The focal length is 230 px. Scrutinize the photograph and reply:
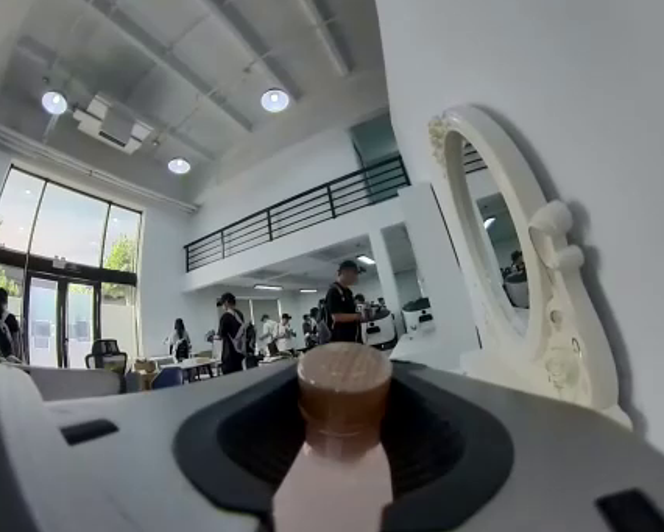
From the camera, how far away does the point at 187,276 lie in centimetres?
587.3

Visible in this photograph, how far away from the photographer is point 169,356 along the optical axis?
15.764ft

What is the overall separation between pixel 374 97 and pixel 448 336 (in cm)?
485.6

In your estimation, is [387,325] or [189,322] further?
[189,322]

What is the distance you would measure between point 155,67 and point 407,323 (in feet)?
21.351

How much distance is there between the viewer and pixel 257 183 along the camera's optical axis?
5279 mm

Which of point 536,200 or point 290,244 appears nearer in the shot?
point 536,200

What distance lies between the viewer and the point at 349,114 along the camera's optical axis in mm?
4357

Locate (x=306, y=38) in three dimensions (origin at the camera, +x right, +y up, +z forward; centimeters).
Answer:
(-57.6, 446.8, 342.9)

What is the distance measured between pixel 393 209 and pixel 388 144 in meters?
2.558

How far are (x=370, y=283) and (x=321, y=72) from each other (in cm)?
591.0

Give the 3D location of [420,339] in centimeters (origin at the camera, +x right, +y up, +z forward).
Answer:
(73.6, -63.1, 189.0)

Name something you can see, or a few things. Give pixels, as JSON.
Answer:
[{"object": "brown cap", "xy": [343, 392]}, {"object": "small container", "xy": [332, 492]}]

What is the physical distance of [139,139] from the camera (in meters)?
3.859

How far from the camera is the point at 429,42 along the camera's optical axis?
0.489 meters

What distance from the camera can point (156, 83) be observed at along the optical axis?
3489 millimetres

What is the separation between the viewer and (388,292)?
3.623 metres

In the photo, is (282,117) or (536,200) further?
(282,117)
